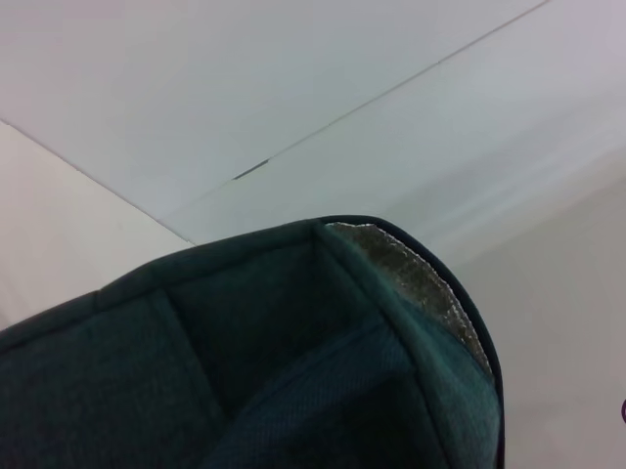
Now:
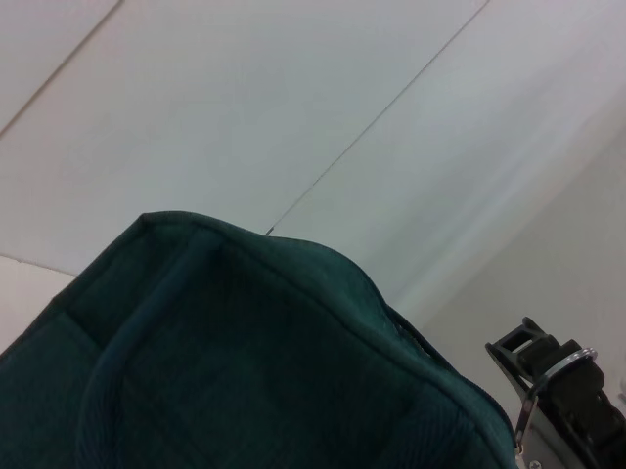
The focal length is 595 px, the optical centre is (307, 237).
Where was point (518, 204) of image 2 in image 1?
[510, 218]
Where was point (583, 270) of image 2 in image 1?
[548, 301]
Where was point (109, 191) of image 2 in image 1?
[100, 49]
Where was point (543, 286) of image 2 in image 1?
[504, 305]
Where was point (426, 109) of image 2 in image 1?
[471, 84]
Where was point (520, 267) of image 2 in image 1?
[489, 280]
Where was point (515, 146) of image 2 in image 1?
[534, 156]
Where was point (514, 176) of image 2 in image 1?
[519, 187]
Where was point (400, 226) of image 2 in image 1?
[395, 202]
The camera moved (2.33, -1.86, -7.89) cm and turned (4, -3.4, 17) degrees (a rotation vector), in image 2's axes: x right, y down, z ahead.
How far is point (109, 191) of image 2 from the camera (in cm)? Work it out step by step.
Same point in image 1: (100, 49)
Lens distortion: small
With the camera's turn undone = (100, 49) rotated by (-4, 3.4, -17) degrees = (103, 157)
Parallax in y = 157 − 191 = -34 px
Pixels from centre = 157 − 237 = -80 px
Depth = (focal length × move down − pixels from centre × move ahead) / parallax = (595 × (-1.86) − (-80) × (-7.89)) / (-34) = (-1106.7 − 631.2) / (-34) = -1737.9 / (-34) = 51.1 cm
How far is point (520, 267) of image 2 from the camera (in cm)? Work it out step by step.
Same point in image 1: (489, 280)
Lens distortion: small
With the camera's turn undone = (489, 280) rotated by (-4, 3.4, -17) degrees = (540, 261)
Parallax in x = 540 − 520 = 20 px
Pixels from centre = 540 − 307 = 233 px
Depth = (focal length × move right − pixels from centre × move ahead) / parallax = (595 × 2.33 − 233 × (-7.89)) / 20 = (1386.35 − (-1838.37)) / 20 = 3224.72 / 20 = 161.2 cm
